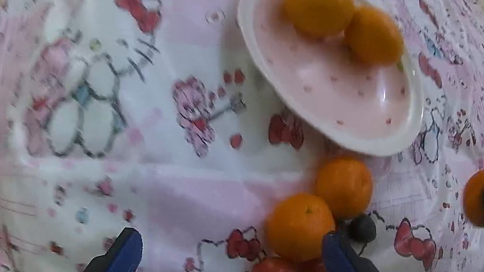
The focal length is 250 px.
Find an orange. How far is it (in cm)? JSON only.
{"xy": [297, 227], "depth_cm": 13.3}
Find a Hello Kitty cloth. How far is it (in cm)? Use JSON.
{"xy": [128, 106], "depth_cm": 13.0}
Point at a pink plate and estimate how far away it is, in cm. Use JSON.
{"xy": [368, 108], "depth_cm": 19.3}
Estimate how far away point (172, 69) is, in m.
0.150
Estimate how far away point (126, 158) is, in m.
0.129
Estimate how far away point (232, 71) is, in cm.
16.4
